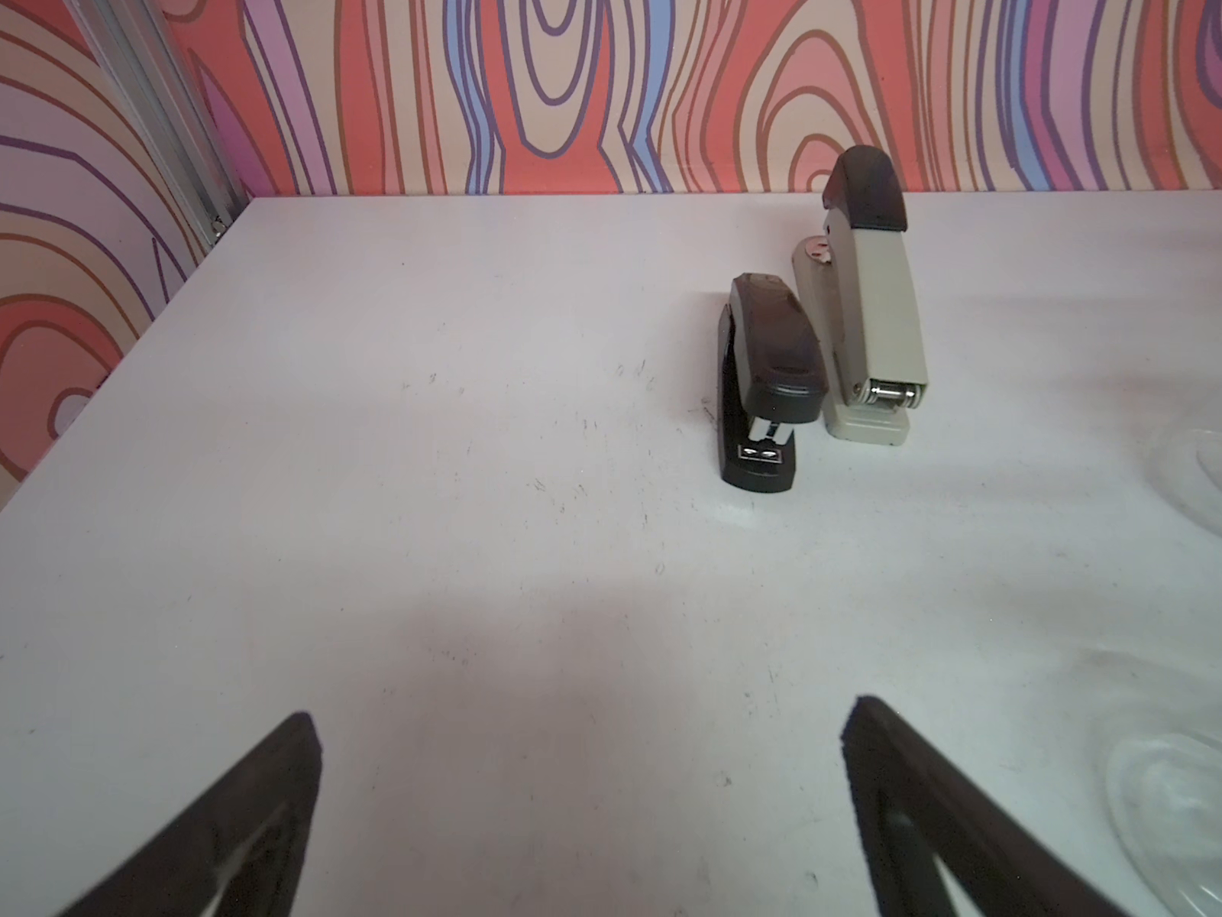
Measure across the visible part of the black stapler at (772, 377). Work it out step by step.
Actual span ≈ 9.6 cm
Endpoints: (771, 492), (773, 275)
Span in the image = sqrt((773 - 771)^2 + (492 - 275)^2) = 217 px
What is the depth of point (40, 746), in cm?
16.0
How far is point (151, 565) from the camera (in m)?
0.199
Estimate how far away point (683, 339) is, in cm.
27.2
